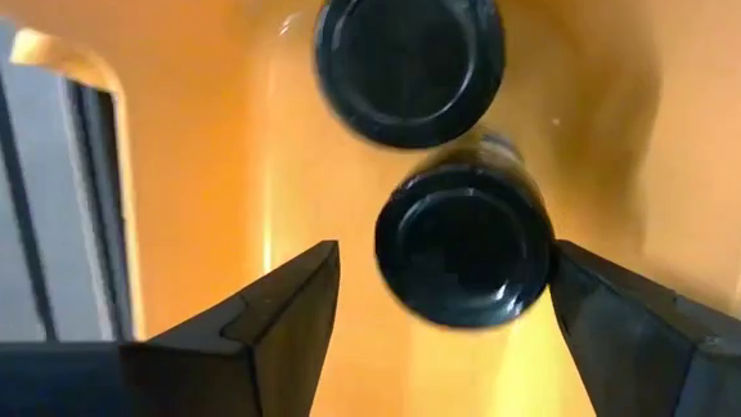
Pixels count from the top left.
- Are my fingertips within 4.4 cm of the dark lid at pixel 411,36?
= nope
